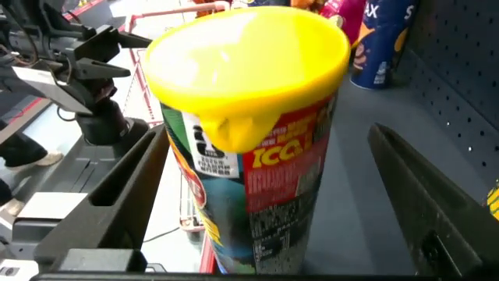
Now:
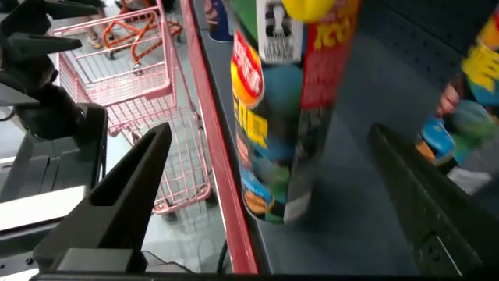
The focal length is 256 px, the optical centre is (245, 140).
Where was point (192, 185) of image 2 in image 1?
hidden
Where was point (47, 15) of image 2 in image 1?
[118, 44]
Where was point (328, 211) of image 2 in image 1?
out of view
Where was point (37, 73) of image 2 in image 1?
[97, 89]
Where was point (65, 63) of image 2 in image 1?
[139, 76]
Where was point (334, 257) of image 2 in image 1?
out of view
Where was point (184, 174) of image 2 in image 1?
hidden
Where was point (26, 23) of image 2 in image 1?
[96, 50]
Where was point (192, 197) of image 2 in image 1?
hidden
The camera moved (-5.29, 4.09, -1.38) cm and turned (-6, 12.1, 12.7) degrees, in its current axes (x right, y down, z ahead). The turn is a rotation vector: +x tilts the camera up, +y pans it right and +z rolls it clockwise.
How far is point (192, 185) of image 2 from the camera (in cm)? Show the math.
In image 1: hidden, so can't triangulate
Depth by eye: about 135.5 cm
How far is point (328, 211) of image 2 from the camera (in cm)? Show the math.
In image 1: out of view, so can't triangulate
Depth by eye: about 23.6 cm
